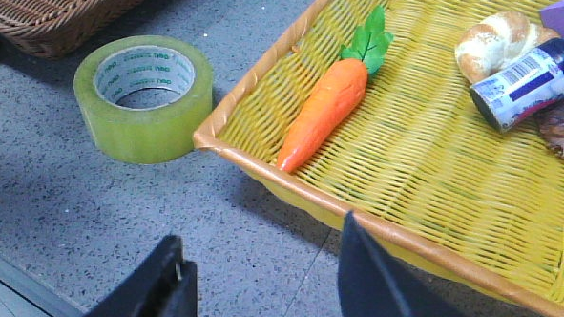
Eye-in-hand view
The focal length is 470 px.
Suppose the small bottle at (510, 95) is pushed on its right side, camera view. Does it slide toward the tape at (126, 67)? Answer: Yes
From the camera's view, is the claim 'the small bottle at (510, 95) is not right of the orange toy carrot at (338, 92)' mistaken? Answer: Yes
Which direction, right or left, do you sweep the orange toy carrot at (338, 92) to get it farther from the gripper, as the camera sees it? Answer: Right
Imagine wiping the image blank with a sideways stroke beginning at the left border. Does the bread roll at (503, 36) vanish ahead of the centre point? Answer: No
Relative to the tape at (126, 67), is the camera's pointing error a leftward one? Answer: No
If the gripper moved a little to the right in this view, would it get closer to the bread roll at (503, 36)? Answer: Yes
